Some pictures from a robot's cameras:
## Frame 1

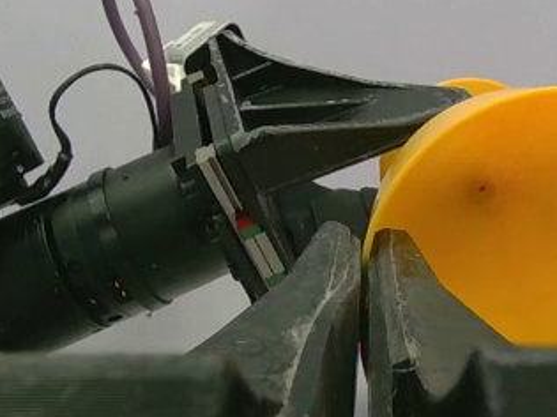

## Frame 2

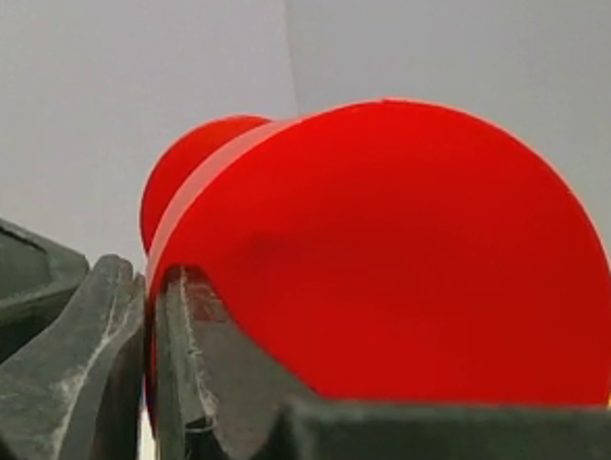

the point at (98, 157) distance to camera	78.0 centimeters
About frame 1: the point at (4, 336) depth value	26.9 centimeters
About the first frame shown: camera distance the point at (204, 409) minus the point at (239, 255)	-21.4 centimeters
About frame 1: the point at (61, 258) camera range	26.3 centimeters
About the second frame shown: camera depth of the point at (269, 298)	14.3 centimeters
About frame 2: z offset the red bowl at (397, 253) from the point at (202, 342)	4.5 centimeters
